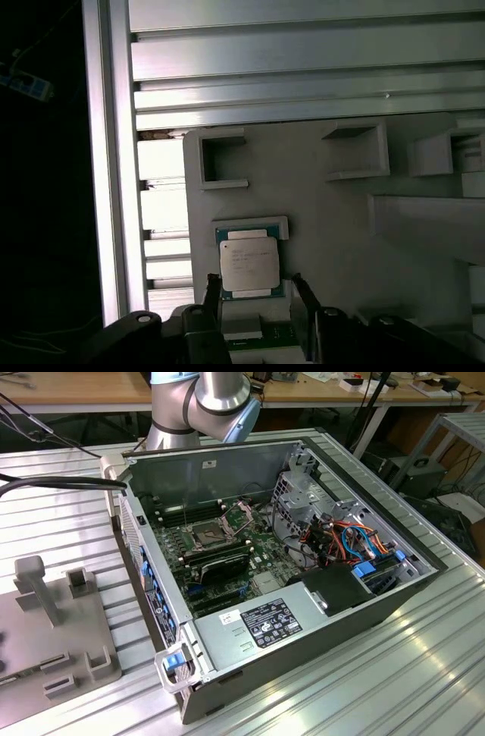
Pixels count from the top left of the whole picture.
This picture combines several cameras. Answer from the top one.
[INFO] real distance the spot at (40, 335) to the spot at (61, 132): 733 millimeters.
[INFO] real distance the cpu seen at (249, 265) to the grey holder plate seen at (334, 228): 72 millimeters.
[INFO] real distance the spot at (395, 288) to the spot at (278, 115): 165 millimeters.
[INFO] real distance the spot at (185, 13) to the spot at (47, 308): 1200 millimeters.
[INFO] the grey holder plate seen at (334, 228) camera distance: 234 millimeters.
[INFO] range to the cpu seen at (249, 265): 219 millimeters.
